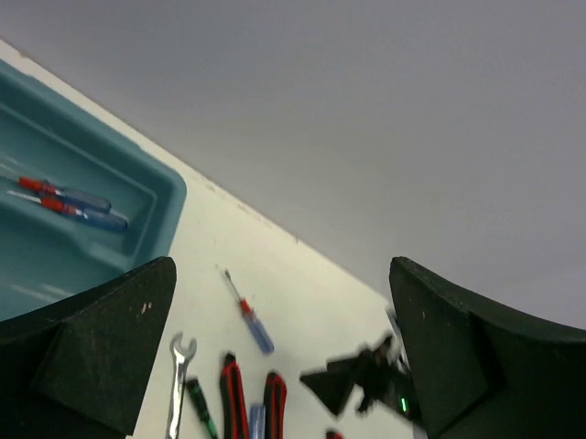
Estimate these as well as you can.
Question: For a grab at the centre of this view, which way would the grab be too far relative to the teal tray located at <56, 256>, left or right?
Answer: right

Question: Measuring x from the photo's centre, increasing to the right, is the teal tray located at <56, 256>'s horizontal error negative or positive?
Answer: negative

